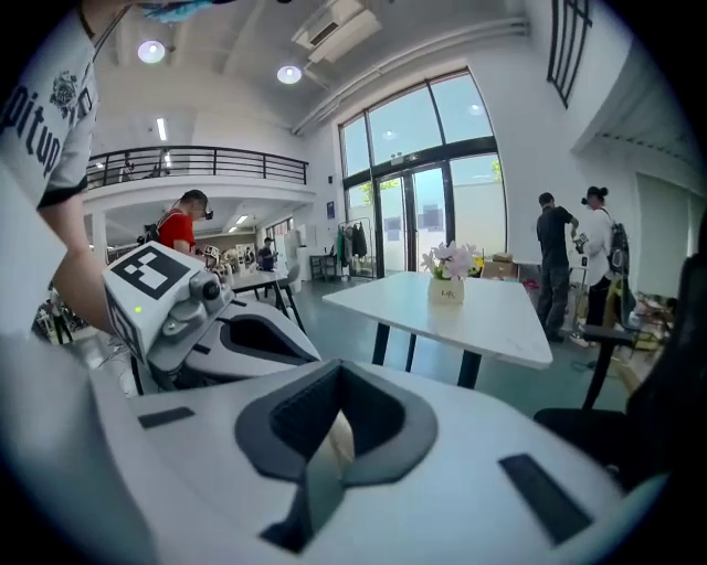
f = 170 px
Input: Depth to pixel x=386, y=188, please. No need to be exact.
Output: 3.3 metres
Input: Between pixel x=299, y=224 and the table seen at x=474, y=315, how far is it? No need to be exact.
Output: 5.4 metres
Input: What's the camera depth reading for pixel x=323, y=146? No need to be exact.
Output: 3.8 metres
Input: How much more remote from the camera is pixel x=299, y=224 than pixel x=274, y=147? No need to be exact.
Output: 1.5 metres
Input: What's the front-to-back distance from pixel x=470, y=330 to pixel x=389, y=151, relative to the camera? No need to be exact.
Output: 2.7 metres
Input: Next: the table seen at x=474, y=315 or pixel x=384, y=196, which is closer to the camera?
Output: The table seen at x=474, y=315
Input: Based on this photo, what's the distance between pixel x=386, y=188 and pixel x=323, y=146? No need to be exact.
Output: 2.2 metres
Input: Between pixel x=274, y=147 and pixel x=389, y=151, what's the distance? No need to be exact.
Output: 3.1 metres
